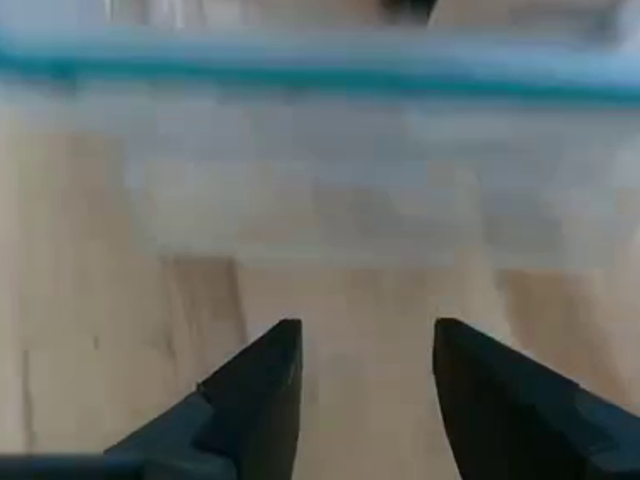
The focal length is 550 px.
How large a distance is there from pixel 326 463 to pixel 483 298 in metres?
0.061

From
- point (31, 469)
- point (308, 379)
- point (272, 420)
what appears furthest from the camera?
point (308, 379)

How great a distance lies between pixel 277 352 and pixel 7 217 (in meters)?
0.109

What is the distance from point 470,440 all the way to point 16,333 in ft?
0.419

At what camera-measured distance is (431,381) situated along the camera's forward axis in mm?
142

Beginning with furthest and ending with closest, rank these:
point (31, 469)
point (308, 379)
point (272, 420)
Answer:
1. point (308, 379)
2. point (272, 420)
3. point (31, 469)

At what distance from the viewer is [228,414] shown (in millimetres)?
66

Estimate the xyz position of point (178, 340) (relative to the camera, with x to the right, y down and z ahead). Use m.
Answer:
(-0.040, 0.028, 0.154)

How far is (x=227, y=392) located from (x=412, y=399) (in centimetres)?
8.0

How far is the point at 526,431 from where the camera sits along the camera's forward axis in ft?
0.226

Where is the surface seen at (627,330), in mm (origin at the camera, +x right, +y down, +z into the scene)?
(84, 25, 148)

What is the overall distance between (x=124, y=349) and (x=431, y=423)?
0.086m

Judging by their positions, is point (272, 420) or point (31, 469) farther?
point (272, 420)

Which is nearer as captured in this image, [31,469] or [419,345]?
[31,469]

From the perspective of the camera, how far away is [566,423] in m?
0.064

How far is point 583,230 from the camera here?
0.158 m

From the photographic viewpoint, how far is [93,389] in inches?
5.91

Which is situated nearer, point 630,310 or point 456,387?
point 456,387

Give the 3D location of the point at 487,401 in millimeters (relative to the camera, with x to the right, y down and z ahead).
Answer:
(25, 24, 80)

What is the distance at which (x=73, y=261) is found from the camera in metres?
0.156

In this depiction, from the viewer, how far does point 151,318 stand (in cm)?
15.5

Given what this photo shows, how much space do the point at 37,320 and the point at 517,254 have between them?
13.7 centimetres

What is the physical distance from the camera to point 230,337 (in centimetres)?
15.3
